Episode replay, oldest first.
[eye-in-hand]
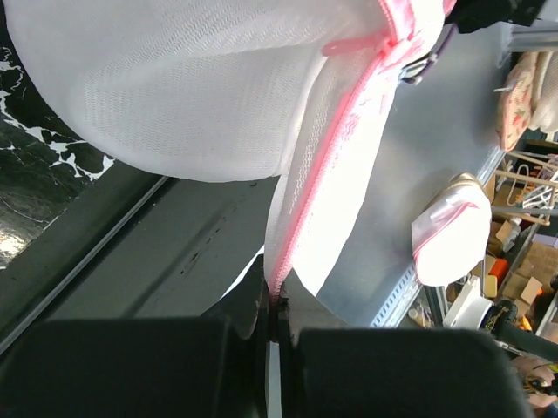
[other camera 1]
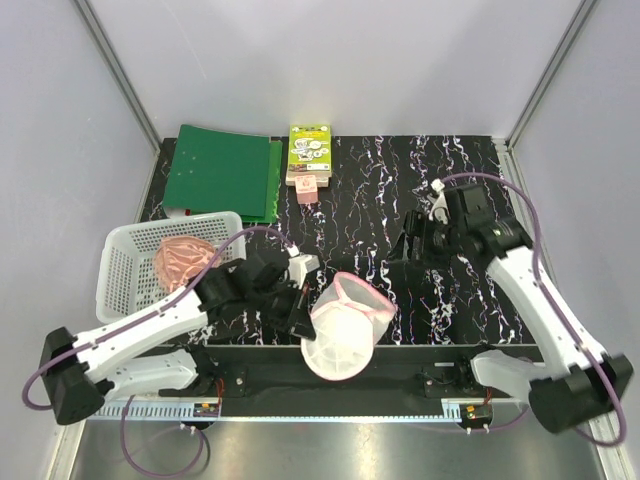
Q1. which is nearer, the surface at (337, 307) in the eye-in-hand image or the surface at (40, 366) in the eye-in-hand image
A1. the surface at (40, 366) in the eye-in-hand image

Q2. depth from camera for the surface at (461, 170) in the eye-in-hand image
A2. 65.0 centimetres

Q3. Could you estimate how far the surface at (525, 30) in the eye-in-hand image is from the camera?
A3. 60.4 centimetres

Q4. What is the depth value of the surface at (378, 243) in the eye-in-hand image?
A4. 52.0 centimetres

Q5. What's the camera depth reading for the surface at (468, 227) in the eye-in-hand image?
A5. 56.4 centimetres

